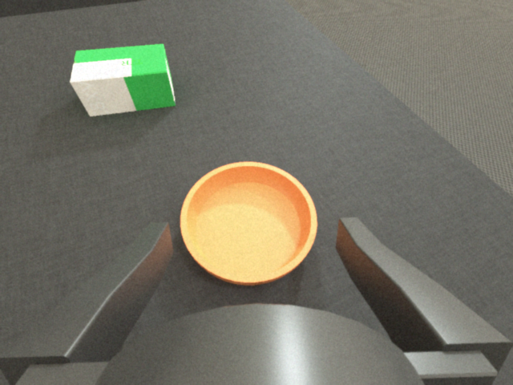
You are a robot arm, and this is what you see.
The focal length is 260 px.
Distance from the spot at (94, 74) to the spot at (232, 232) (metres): 0.156 m
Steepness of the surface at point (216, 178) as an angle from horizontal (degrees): 82 degrees
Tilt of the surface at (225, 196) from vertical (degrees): 90 degrees
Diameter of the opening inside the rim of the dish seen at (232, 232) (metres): 0.071 m
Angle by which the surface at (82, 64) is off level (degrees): 0 degrees
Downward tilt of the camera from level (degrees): 56 degrees
